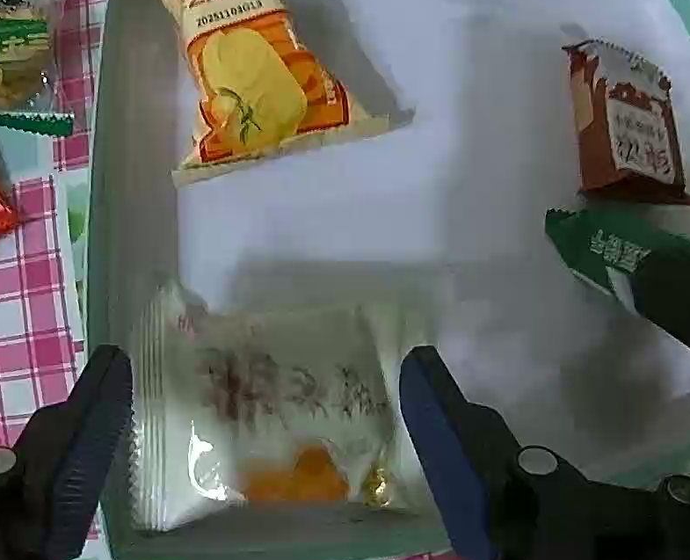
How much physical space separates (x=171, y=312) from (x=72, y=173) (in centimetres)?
7.1

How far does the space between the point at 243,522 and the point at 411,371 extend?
7.4 cm

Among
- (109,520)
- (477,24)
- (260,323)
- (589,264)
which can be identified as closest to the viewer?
(109,520)

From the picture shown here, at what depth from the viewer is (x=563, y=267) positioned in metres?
0.19

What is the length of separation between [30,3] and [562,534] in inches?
8.97

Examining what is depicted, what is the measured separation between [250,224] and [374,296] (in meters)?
0.05

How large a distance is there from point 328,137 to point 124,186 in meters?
0.07

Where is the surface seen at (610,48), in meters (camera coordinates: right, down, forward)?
(0.118, -0.093, 0.196)

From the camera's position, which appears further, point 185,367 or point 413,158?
point 413,158

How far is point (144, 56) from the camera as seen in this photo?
17.8cm

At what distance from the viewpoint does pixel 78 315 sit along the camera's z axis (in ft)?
0.51

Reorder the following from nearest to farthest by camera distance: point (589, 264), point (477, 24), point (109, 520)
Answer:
point (109, 520) < point (589, 264) < point (477, 24)

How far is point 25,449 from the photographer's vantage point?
0.07 m

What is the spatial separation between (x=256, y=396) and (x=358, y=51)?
138 mm

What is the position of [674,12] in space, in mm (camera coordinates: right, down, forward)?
(195, -140, 237)

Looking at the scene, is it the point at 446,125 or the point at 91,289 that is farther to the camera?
the point at 446,125

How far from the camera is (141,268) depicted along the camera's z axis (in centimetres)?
16.1

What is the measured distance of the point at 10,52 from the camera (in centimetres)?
15.1

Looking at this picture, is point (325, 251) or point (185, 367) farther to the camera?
point (325, 251)

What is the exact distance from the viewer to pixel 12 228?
0.15 metres

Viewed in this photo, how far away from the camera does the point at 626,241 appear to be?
0.15m

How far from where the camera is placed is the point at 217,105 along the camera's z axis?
0.15 meters

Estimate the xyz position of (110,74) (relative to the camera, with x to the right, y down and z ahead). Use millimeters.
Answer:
(-75, -66, 154)
